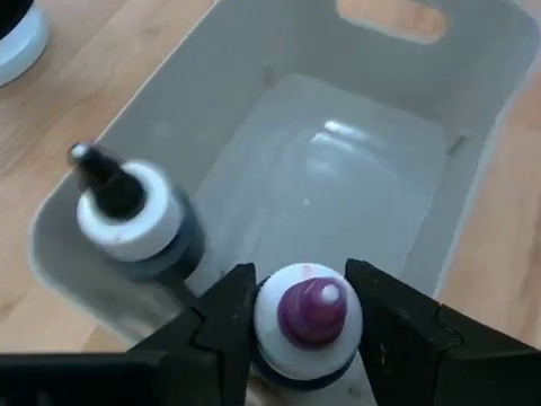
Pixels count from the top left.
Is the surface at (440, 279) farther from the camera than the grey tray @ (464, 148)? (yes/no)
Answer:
no
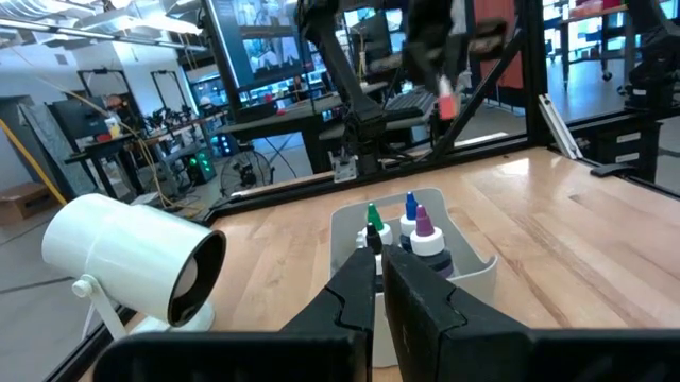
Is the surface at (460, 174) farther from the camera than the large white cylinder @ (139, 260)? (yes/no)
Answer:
yes
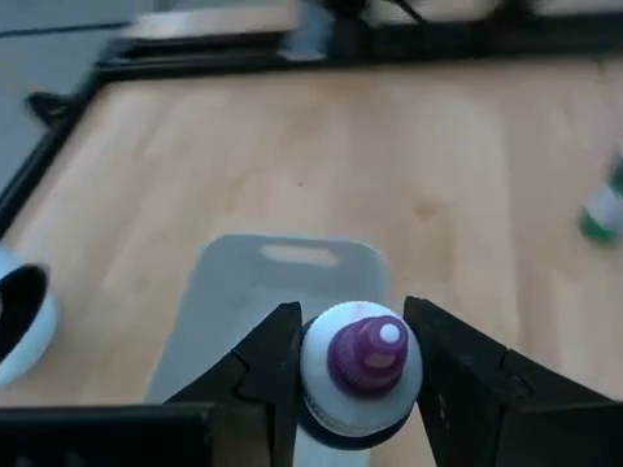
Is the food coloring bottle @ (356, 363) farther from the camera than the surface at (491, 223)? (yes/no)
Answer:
no
